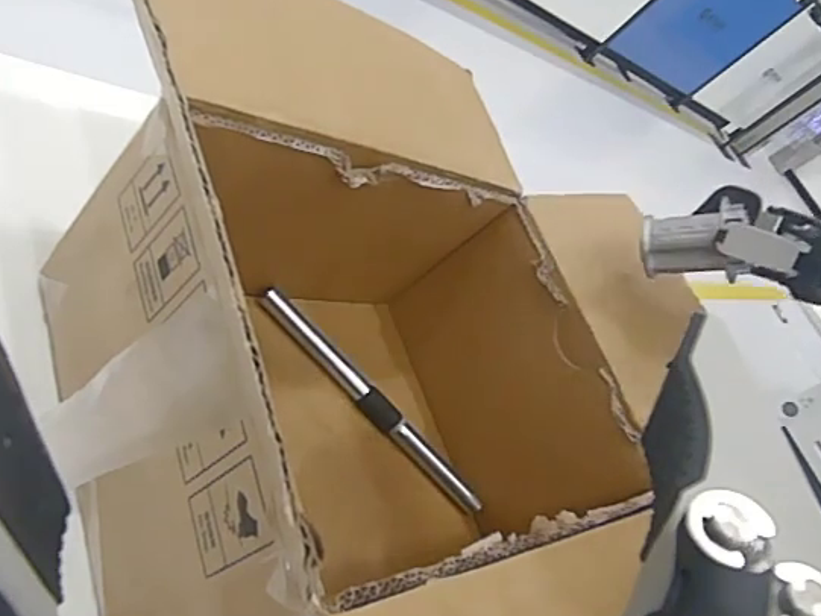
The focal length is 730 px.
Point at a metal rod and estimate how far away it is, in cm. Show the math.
Position in the image: (380, 411)
Endpoints: (263, 293), (478, 509)
Span in the image = sqrt((478 - 263)**2 + (509 - 293)**2) = 305 px
True span ~ 22.5 cm
Distance from the camera = focal length * true span / span in the image = 730 * 22.5 / 305 = 53.9 cm
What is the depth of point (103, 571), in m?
0.359
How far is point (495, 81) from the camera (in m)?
2.960
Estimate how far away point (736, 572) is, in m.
0.080
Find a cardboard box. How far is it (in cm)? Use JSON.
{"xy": [319, 155], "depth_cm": 40.7}
